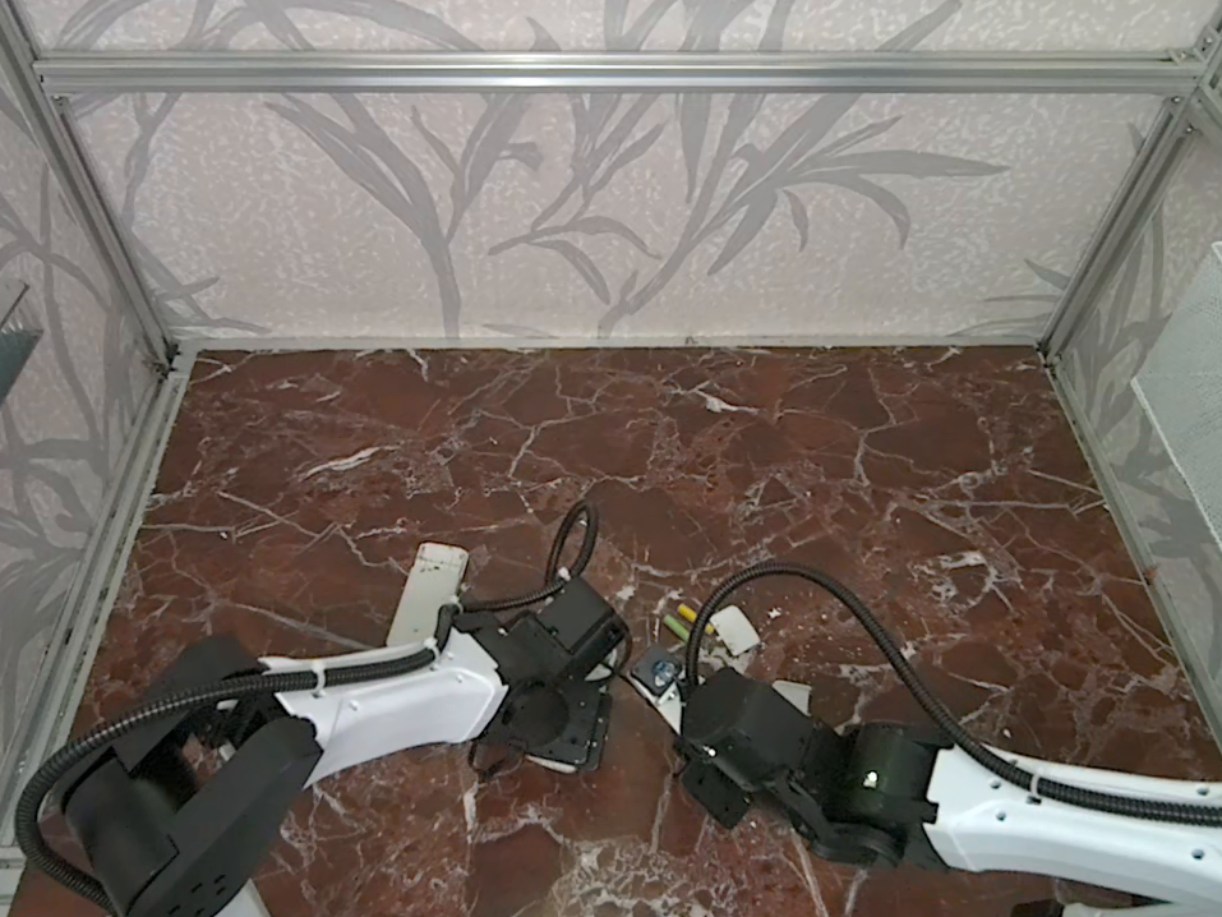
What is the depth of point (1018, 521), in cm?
107.4
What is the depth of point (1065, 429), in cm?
117.3
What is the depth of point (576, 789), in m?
0.881
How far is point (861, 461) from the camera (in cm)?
112.9
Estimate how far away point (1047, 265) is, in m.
1.203
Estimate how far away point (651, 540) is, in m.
1.060
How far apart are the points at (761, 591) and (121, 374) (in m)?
0.848
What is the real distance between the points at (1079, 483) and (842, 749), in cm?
65.3
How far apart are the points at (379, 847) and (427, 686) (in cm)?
35.8
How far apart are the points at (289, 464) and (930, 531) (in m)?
0.753
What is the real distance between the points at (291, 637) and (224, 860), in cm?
54.1
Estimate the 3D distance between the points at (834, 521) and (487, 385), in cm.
46.1
